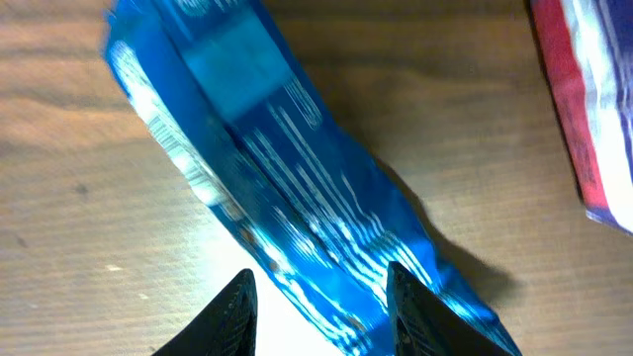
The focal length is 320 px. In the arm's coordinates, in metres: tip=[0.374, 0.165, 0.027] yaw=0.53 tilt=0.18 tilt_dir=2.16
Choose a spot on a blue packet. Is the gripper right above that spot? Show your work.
Blue packet: at (291, 183)
Where the gripper would land: (313, 266)
Gap right in the picture ≈ -0.007 m
Gap up in the picture ≈ 0.030 m
Picture right, in the arm's axes = (cos(yaw), sin(yaw)) = (cos(0.53), sin(0.53)) = (0.863, 0.506)
Picture up, in the arm's axes = (-sin(yaw), cos(yaw)) = (-0.506, 0.863)
Move = gap right * picture right + gap up * picture up = -0.007 * (0.863, 0.506) + 0.030 * (-0.506, 0.863) = (-0.021, 0.022) m
New position = tip + move = (0.374, 0.165) + (-0.021, 0.022) = (0.353, 0.187) m
Distance to move = sqrt((-0.021)^2 + 0.022^2) = 0.030 m
Lined up (within 0.02 m)? 0.030 >= 0.02, so no
